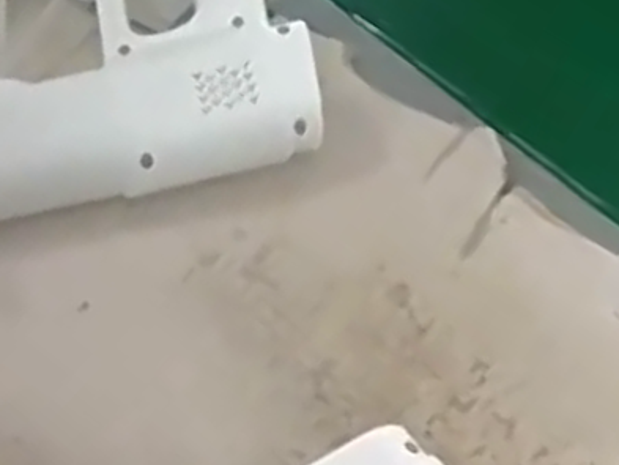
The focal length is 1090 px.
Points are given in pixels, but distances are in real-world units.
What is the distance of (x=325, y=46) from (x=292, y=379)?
19.9 centimetres

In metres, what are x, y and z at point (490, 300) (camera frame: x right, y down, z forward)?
(0.085, 0.031, 0.529)

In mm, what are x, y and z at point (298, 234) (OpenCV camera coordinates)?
(-6, 0, 544)

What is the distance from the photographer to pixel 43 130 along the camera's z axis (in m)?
0.53

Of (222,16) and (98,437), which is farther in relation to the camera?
(222,16)

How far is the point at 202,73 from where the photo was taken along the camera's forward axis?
52.6cm

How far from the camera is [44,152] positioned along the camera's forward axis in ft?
1.73

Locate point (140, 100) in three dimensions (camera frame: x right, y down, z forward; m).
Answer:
(-0.083, -0.065, 0.526)

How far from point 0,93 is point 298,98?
5.84 inches

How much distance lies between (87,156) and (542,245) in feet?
0.75

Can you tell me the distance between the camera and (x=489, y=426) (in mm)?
497

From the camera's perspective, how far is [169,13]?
1.988 ft

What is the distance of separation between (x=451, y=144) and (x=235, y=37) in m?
0.13

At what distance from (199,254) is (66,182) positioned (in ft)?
0.25

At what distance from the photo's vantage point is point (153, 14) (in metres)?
0.60

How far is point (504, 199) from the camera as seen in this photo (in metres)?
0.56

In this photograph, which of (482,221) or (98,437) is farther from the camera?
(482,221)

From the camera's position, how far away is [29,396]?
0.50 metres

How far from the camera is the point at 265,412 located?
49.6 cm

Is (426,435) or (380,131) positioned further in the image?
(380,131)
